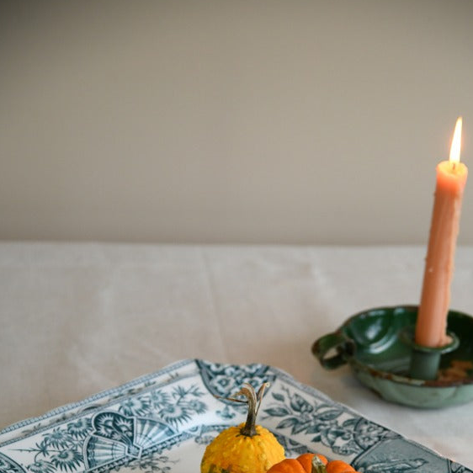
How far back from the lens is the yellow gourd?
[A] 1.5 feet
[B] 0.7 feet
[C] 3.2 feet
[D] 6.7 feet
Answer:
[C] 3.2 feet
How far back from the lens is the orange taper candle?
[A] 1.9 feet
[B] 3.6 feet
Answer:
[B] 3.6 feet
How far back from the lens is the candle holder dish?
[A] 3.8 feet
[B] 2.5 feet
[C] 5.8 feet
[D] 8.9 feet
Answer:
[A] 3.8 feet
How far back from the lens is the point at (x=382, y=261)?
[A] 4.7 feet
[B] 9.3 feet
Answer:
[A] 4.7 feet
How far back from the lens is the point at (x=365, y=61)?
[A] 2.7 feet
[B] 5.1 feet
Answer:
[B] 5.1 feet
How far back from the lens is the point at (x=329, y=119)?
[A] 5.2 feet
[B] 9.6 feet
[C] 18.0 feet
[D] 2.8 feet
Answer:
[A] 5.2 feet
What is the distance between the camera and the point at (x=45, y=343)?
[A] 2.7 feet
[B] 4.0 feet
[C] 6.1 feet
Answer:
[B] 4.0 feet
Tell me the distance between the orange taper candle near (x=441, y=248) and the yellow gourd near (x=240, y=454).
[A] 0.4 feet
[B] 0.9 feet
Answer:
[B] 0.9 feet
